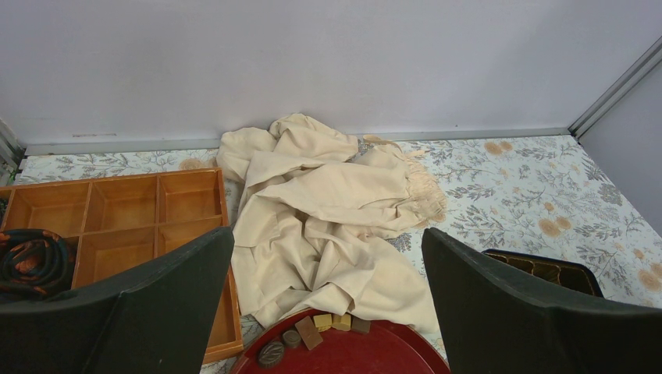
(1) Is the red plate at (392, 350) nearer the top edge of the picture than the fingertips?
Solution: no
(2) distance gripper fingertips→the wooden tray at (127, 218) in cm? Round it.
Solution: 44
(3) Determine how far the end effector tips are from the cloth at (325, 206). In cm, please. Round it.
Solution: 33
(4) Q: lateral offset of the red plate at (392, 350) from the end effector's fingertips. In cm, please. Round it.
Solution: 8 right
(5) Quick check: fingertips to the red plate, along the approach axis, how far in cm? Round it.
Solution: 4
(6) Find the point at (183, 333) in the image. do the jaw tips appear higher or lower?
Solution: higher
